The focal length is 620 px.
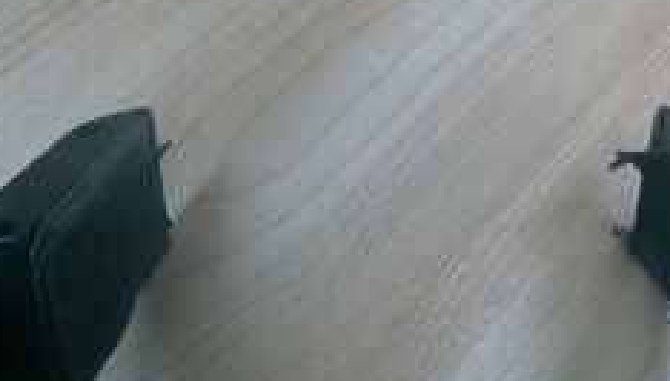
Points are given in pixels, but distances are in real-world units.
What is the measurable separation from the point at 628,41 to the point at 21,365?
11.3cm

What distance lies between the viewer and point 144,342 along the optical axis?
0.332ft

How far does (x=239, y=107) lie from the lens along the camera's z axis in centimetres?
11.5

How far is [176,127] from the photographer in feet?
0.374

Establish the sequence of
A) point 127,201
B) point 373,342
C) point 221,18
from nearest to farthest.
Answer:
point 127,201, point 373,342, point 221,18

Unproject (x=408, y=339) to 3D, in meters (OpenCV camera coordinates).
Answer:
(0.012, 0.024, 0.100)

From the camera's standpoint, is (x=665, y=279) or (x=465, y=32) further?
(x=465, y=32)

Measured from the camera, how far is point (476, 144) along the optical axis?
4.36 inches

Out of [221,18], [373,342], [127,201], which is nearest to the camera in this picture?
[127,201]

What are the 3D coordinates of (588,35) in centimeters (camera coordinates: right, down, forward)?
(4.9, -3.0, 11.8)

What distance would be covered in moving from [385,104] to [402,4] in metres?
0.023

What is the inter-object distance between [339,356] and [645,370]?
0.158 ft

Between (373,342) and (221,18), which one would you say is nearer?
(373,342)

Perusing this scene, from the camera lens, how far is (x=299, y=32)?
0.393ft

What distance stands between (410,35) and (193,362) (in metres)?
0.070

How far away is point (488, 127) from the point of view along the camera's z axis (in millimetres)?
112

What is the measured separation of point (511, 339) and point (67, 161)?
70 millimetres

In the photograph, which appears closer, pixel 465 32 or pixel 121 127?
pixel 121 127

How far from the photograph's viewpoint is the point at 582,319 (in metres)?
0.100

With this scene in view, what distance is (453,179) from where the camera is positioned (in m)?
0.109

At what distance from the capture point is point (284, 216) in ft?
0.352

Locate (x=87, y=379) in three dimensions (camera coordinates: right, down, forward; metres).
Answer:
(-0.028, 0.021, 0.071)

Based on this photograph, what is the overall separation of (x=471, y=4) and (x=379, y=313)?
0.208ft
